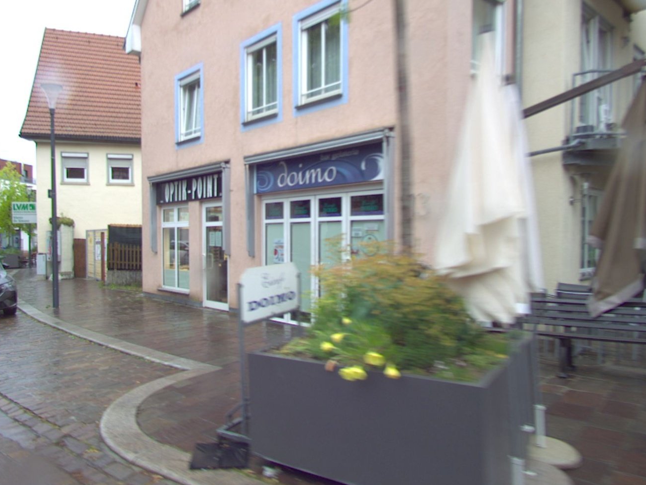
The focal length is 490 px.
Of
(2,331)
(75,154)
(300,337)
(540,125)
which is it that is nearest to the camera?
(540,125)

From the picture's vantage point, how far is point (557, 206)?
7.75 meters

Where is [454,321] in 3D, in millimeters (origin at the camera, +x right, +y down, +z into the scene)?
(683, 408, 2732)

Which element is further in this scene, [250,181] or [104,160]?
[104,160]

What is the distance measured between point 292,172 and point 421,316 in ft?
20.0

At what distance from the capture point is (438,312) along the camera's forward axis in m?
2.84

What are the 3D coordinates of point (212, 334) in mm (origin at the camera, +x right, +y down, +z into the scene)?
(-2400, 1935, 10466)

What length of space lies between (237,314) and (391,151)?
4.55 metres

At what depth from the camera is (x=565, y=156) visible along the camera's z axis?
25.1ft

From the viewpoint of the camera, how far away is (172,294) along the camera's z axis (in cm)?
1172

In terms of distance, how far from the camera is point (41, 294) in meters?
19.2

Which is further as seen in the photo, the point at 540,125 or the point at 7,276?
the point at 7,276

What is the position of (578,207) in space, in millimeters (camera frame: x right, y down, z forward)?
(3744, -500, 7931)

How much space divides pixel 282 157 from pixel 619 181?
586cm

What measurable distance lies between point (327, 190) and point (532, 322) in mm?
5737

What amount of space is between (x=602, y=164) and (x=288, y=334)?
5.47 metres

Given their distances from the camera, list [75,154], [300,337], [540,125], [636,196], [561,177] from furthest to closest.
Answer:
[75,154] > [636,196] > [300,337] > [561,177] > [540,125]

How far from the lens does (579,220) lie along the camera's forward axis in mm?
7983

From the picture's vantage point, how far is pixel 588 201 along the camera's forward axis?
827cm

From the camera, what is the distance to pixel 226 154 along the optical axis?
391 inches

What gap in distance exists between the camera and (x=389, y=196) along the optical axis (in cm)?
735

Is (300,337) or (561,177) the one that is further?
(300,337)

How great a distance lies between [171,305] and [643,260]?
11.2 metres
